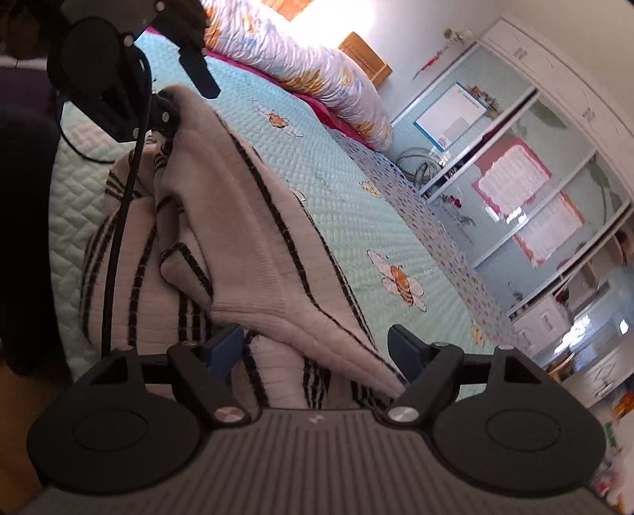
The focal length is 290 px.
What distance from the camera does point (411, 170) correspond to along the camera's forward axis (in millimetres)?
2457

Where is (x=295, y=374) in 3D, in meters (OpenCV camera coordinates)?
(-0.013, 0.063, 0.154)

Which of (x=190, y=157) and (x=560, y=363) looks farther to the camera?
(x=560, y=363)

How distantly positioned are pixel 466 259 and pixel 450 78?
1.837 meters

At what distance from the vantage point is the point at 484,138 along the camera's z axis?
2.049 meters

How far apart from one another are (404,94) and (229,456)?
2.734m

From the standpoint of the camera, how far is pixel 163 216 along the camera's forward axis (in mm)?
187

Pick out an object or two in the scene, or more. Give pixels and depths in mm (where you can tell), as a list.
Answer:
- sweater [246,238]: 177 mm
- black cable [119,238]
- wooden headboard [365,60]: 1528 mm

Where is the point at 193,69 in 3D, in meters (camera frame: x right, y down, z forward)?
(-0.094, -0.142, 0.173)

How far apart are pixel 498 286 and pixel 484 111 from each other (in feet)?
4.894

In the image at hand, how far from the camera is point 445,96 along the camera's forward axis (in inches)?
86.46

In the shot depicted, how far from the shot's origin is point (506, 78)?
1835 mm

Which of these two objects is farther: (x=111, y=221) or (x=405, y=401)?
(x=111, y=221)

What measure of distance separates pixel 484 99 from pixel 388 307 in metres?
2.487

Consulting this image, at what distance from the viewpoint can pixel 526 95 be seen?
1760 millimetres

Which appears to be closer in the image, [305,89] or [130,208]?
[130,208]

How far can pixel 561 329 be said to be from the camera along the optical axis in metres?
1.726

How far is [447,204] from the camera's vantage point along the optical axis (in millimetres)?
2293
